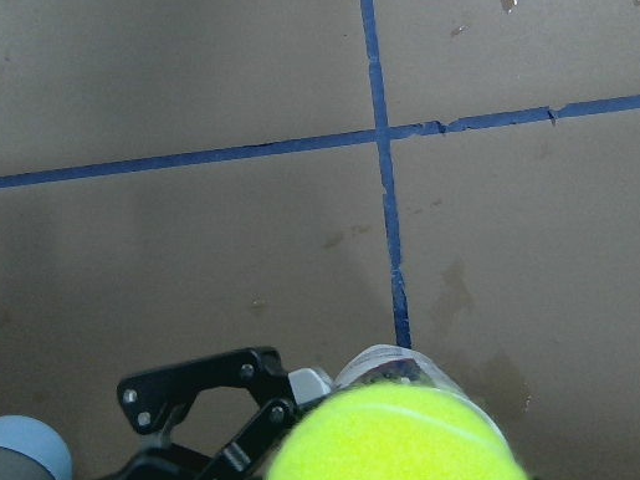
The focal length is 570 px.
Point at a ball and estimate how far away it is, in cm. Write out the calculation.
Position in the image: (398, 443)
Edge pixels: (286, 437), (503, 437)
Size in the image = 503 - 286 = 217 px
Actual size ≈ 6.4 cm
Distance from the camera = focal length * actual size / size in the image = 570 * 6.4 / 217 = 16.8 cm
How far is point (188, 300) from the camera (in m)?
0.454
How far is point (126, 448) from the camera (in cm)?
44.7
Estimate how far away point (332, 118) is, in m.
0.456
